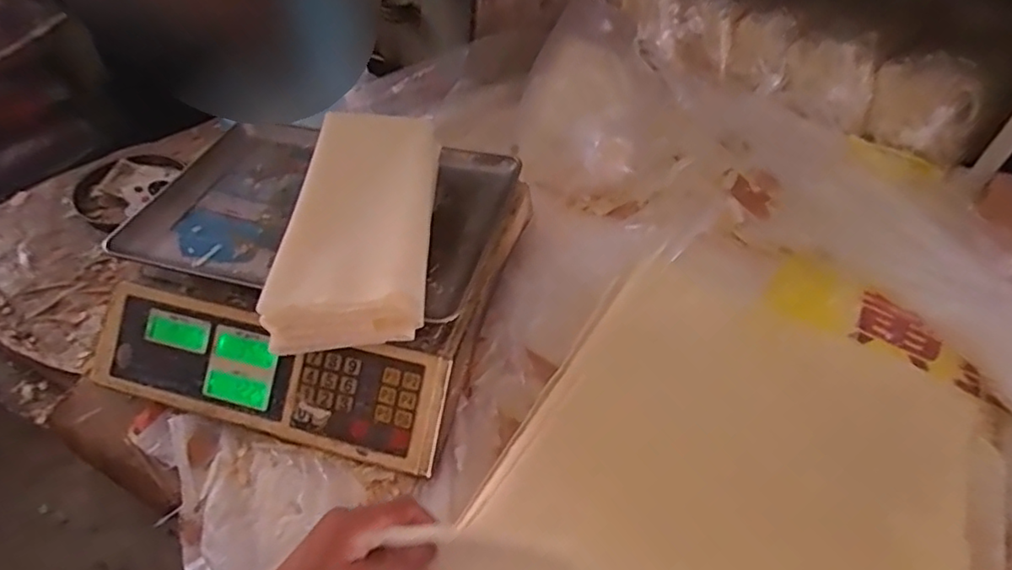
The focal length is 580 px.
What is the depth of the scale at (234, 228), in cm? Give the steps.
Endpoints: (103, 242), (474, 344)
Real size ≈ 37.7 cm
Size in pixels = √((474 − 103)² + (344 − 242)²) = 385 px
Depth = focal length × real size / size in pixels = 580 × 37.7 / 385 = 56.8 cm
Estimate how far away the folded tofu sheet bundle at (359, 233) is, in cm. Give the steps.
Endpoints: (341, 112), (341, 348)
Real size ≈ 20.2 cm
Size in pixels = 348 − 112 = 236 px
Depth = focal length × real size / size in pixels = 580 × 20.2 / 236 = 49.6 cm
